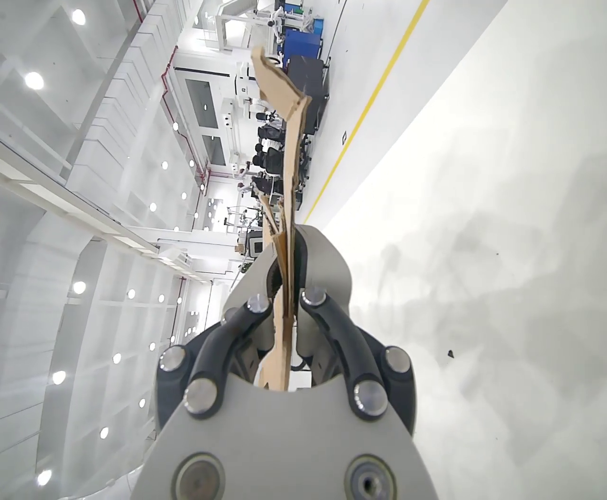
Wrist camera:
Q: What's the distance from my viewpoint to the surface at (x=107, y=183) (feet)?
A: approximately 12.8 feet
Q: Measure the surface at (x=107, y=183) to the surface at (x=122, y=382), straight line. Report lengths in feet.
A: approximately 13.2 feet
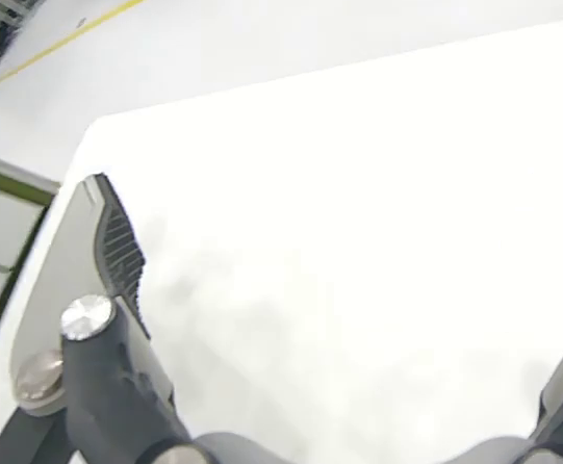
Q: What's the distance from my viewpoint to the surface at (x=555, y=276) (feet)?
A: approximately 0.8 feet
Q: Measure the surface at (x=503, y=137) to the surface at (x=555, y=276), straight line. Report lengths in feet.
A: approximately 0.3 feet
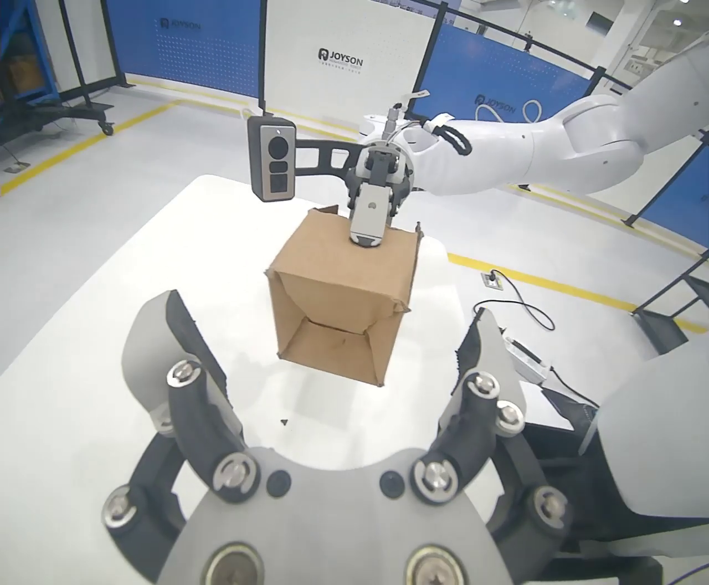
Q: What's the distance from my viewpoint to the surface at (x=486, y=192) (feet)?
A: approximately 8.2 feet
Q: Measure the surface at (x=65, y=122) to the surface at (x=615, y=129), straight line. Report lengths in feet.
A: approximately 10.2 feet
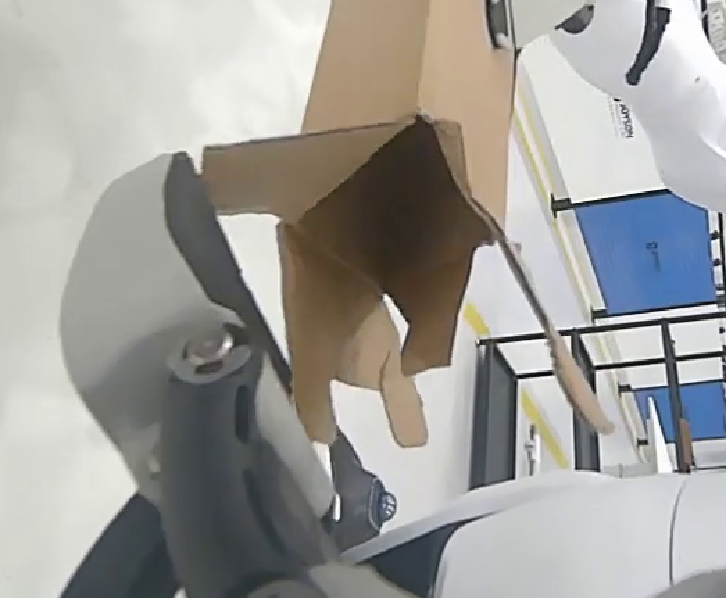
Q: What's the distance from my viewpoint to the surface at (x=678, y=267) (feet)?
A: approximately 12.0 feet
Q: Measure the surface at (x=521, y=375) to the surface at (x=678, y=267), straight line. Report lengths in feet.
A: approximately 5.1 feet
